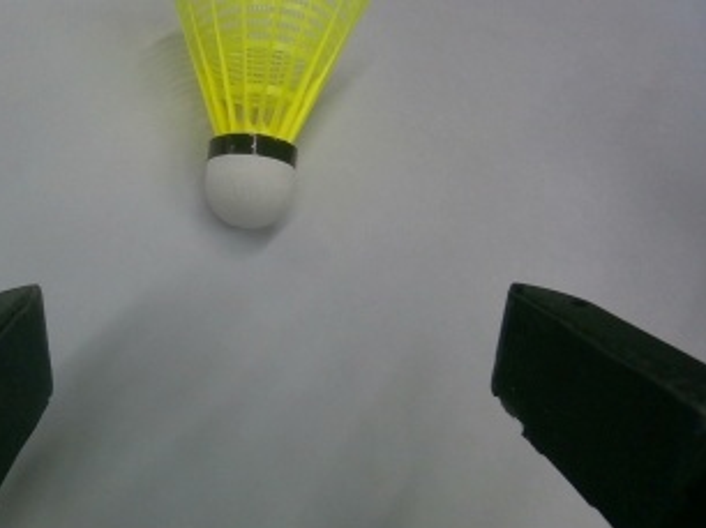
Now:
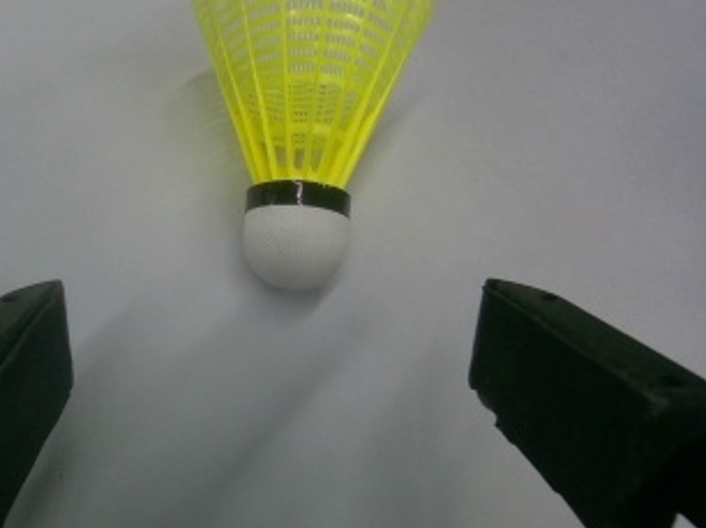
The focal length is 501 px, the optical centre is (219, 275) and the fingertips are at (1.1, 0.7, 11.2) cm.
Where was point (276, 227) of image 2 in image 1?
[233, 174]
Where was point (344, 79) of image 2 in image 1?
[295, 47]
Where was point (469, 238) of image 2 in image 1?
[402, 193]
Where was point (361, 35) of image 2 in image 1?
[309, 10]
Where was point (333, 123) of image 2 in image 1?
[284, 85]
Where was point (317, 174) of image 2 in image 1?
[269, 129]
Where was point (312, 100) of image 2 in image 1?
[266, 64]
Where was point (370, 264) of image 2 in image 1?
[315, 210]
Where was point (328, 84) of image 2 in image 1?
[282, 50]
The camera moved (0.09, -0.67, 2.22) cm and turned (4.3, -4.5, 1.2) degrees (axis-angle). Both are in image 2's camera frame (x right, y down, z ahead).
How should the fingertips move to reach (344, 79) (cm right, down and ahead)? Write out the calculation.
Same point in image 1: (295, 47)
Lens distortion: small
With the camera's turn undone = (295, 47) rotated by (-4.3, 4.5, -1.2) degrees = (328, 86)
Disparity in x = 328 - 344 = -16 px
Pixels from centre = 328 - 219 = 109 px
Depth = (focal length * move right - pixels from centre * move ahead) / disparity = (501 * 0.09 - 109 * 2.22) / (-16) = (45.09 - 241.98) / (-16) = -196.89 / (-16) = 12.3 cm
Right of the camera = (x - centre x) * depth / focal length = (344 - 219) * 12.3 / 501 = 3.1 cm
Down from the camera = (y - centre y) * depth / focal length = (79 - 275) * 12.3 / 501 = -4.8 cm
From the fingertips = (right, down, depth) - fingertips = (3.1, -4.8, 12.3) - (1.1, 0.7, 11.2) = (2.0, -5.5, 1.1) cm
Would the fingertips close on that exact spot? no
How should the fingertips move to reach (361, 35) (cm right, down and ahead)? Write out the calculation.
Same point in image 1: (309, 10)
Lens distortion: small
With the camera's turn undone = (309, 10) rotated by (-4.3, 4.5, -1.2) degrees = (341, 50)
Disparity in x = 341 - 361 = -20 px
Pixels from centre = 341 - 219 = 122 px
Depth = (focal length * move right - pixels from centre * move ahead) / disparity = (501 * 0.09 - 122 * 2.22) / (-20) = (45.09 - 270.84) / (-20) = -225.75 / (-20) = 11.3 cm
Right of the camera = (x - centre x) * depth / focal length = (361 - 219) * 11.3 / 501 = 3.2 cm
Down from the camera = (y - centre y) * depth / focal length = (35 - 275) * 11.3 / 501 = -5.4 cm
From the fingertips = (right, down, depth) - fingertips = (3.2, -5.4, 11.3) - (1.1, 0.7, 11.2) = (2.1, -6.1, 0.1) cm
Would the fingertips close on that exact spot? no
